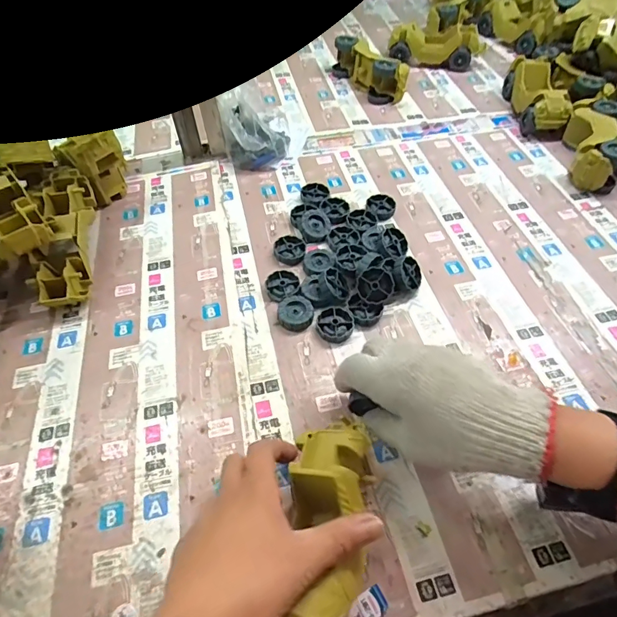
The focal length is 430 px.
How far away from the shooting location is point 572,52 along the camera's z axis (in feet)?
2.234

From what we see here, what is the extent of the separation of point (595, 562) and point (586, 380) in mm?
165

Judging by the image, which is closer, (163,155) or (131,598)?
(131,598)

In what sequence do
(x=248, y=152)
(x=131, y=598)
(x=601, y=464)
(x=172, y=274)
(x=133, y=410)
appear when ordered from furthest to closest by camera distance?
(x=248, y=152) → (x=172, y=274) → (x=133, y=410) → (x=131, y=598) → (x=601, y=464)

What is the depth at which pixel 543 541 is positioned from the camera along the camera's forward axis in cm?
34.0

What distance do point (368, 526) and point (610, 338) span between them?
0.343m

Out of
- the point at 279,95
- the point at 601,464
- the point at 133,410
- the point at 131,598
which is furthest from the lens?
the point at 279,95

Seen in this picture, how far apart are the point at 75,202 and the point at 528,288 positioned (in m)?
0.540

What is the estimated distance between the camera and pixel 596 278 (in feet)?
1.643

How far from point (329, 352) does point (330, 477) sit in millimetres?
159

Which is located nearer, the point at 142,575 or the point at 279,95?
the point at 142,575

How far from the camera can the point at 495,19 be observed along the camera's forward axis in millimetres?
861

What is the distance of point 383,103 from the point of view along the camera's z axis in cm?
73.4

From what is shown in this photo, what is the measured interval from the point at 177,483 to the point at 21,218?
12.05 inches

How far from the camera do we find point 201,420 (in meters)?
0.401

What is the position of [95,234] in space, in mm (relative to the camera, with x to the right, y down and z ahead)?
(-278, -97, 562)

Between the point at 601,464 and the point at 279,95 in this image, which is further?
the point at 279,95

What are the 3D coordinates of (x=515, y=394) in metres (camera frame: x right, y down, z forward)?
(0.147, 0.061, 0.305)

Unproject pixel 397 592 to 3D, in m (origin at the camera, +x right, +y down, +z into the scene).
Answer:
(0.066, 0.210, 0.320)

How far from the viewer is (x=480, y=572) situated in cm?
32.8

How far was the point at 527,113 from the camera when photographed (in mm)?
663

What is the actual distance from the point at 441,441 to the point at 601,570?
17.2cm

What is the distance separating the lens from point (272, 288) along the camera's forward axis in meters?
0.484
